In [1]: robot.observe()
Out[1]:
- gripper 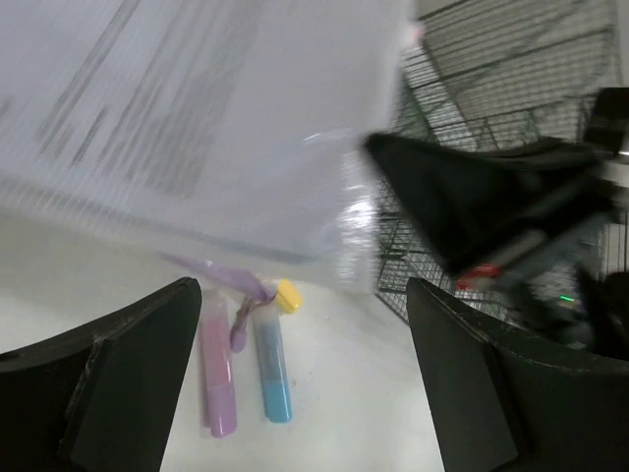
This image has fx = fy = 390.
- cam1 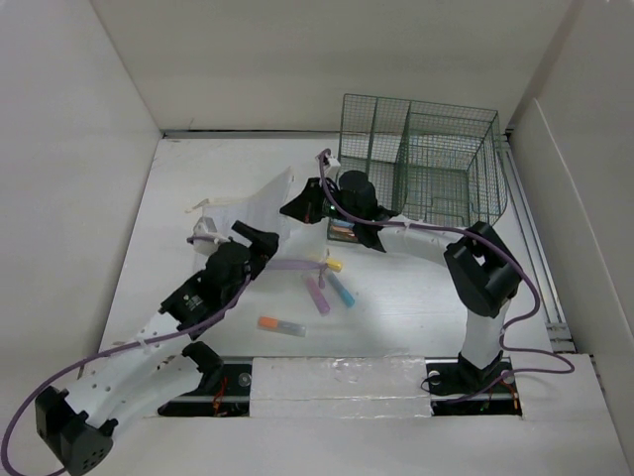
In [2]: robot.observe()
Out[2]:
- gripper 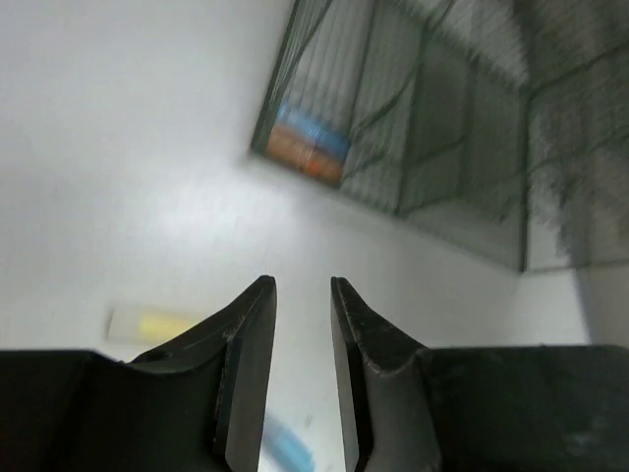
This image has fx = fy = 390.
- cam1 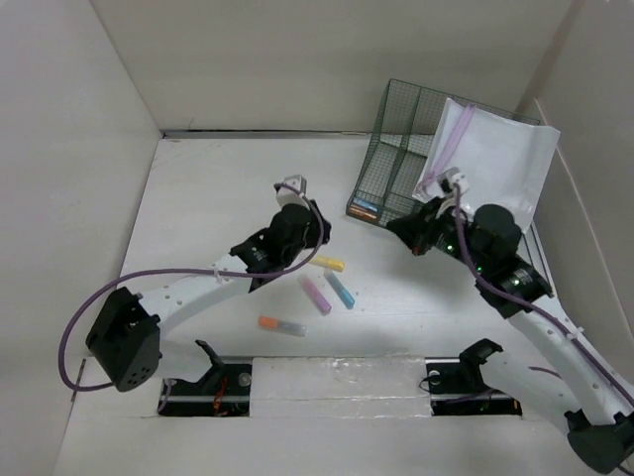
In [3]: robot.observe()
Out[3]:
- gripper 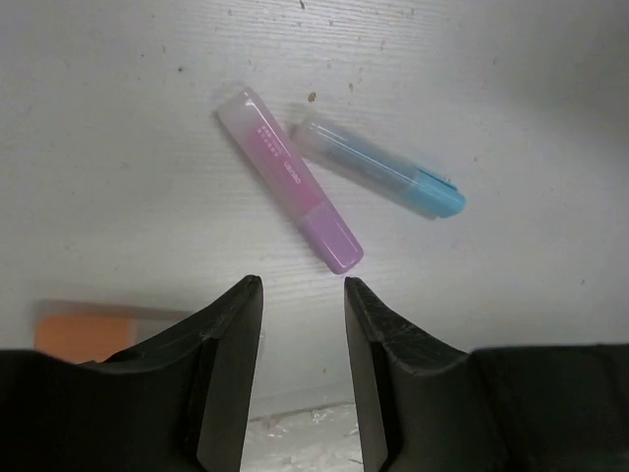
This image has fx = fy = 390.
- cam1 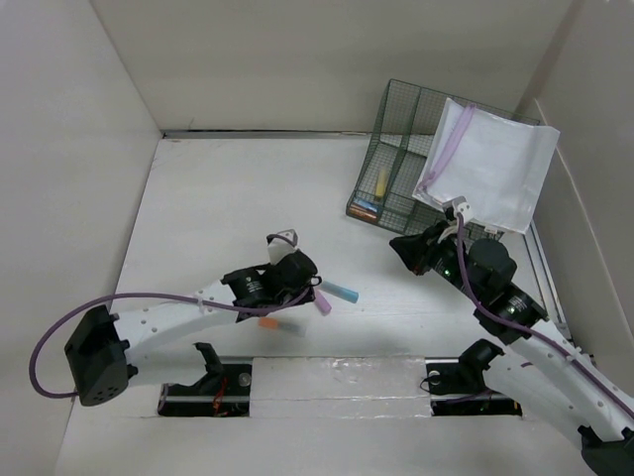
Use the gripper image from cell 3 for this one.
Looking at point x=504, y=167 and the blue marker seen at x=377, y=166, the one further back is point x=504, y=167.
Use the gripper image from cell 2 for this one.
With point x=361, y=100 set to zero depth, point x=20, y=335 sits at -0.17 meters.
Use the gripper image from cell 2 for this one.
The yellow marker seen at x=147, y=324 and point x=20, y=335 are 0.08 meters apart.
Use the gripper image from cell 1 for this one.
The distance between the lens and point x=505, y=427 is 0.07 meters.
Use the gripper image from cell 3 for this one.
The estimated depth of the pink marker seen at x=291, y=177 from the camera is 0.22 meters.
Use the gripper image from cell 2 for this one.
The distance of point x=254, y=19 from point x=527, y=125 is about 0.42 meters.
